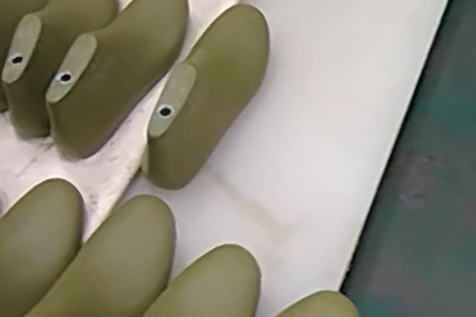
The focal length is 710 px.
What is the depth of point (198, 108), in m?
0.703
